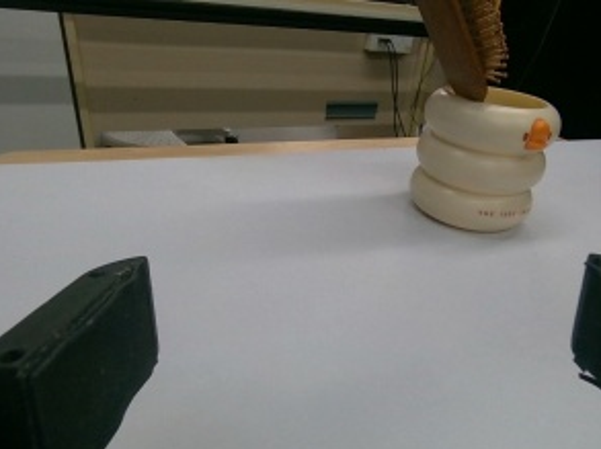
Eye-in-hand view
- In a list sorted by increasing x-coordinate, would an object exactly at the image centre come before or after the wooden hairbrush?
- before
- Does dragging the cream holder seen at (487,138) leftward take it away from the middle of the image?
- no
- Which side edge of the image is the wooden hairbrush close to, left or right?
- right
